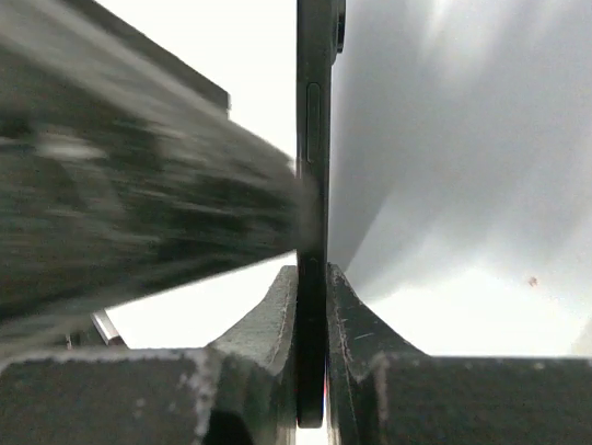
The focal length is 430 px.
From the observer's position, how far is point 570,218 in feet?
0.384

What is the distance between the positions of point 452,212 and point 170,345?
22.0 cm

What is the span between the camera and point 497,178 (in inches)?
5.11

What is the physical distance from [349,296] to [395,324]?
63 millimetres

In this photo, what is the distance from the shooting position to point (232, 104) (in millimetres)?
211

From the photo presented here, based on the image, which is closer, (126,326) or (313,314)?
(313,314)

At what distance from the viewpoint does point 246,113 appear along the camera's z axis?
0.671ft

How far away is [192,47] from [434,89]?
14.1cm

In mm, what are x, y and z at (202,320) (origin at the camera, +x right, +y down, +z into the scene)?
(-56, 58, 257)

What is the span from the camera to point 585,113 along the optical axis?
0.111m

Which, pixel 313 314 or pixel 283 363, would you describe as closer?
pixel 283 363

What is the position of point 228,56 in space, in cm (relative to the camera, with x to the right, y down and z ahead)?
(-3.3, -8.1, 20.7)

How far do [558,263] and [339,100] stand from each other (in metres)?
0.097

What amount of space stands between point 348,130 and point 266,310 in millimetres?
91

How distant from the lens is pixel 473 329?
0.141 m

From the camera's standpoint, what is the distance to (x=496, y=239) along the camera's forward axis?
13.3 cm

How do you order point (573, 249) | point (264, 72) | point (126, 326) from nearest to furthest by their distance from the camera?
point (573, 249) → point (264, 72) → point (126, 326)

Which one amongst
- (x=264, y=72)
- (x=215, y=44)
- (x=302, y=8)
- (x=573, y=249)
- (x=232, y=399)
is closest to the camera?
(x=232, y=399)

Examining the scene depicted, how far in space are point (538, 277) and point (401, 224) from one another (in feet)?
0.161

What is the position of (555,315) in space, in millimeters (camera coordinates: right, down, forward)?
(77, 27, 123)

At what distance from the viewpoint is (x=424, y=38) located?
0.457 feet

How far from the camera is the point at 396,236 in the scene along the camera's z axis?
0.158 metres

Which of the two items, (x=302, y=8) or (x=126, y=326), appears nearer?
(x=302, y=8)
